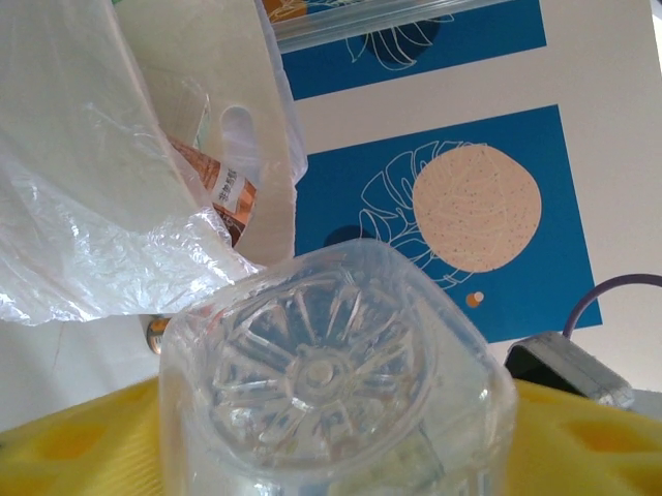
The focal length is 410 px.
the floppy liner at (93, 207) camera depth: 12.4 cm
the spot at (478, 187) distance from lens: 76.3 cm
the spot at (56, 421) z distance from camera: 7.2 cm
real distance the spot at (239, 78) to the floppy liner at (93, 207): 25.2 cm
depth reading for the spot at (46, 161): 11.3 cm
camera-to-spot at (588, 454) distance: 6.1 cm
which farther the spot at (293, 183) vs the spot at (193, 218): the spot at (293, 183)
